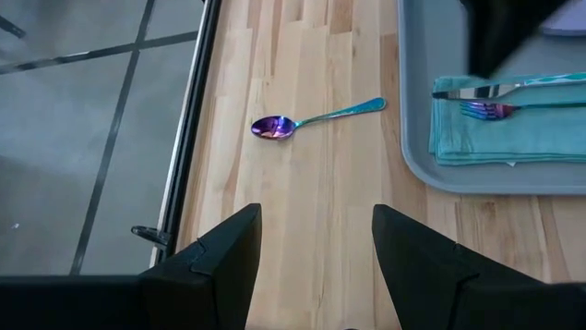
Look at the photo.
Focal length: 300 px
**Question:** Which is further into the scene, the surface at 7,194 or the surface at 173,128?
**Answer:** surface at 7,194

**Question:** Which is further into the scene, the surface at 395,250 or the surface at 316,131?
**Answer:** surface at 316,131

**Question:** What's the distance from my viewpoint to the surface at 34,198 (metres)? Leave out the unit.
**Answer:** 1.92

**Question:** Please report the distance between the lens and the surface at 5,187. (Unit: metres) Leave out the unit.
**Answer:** 2.05

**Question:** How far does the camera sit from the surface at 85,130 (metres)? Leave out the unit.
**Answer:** 1.96

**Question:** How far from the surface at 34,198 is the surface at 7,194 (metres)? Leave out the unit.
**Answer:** 0.28

